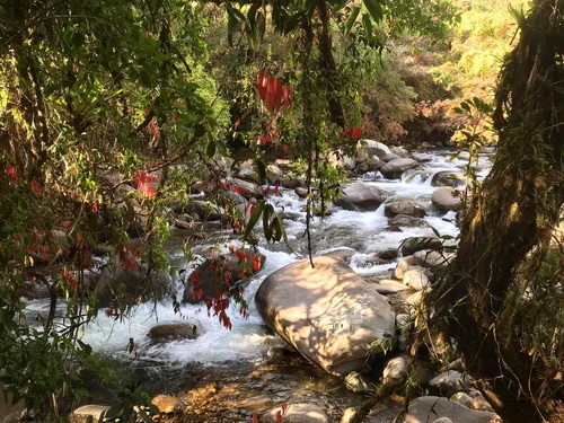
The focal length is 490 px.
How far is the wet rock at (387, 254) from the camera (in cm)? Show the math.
Endpoints: (377, 255), (398, 253)
Real size ~ 35.0 cm
Size in the image = sqrt((398 - 377)**2 + (255 - 253)**2) = 21 px
Distance = focal length * real size / size in the image = 490 * 35.0 / 21 = 816.7 cm
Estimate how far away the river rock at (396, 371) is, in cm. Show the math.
Endpoints: (394, 357), (394, 380)
Real size ~ 23.1 cm
Size in the image = 380 - 357 = 23 px
Distance = focal length * real size / size in the image = 490 * 23.1 / 23 = 492.1 cm
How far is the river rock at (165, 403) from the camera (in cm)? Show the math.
Endpoints: (151, 402), (179, 402)
Real size ~ 27.3 cm
Size in the image = 179 - 151 = 28 px
Distance = focal length * real size / size in the image = 490 * 27.3 / 28 = 477.8 cm
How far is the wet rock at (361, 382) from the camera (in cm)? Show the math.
Endpoints: (347, 374), (369, 392)
Real size ~ 28.6 cm
Size in the image = sqrt((369 - 347)**2 + (392 - 374)**2) = 28 px
Distance = focal length * real size / size in the image = 490 * 28.6 / 28 = 500.5 cm
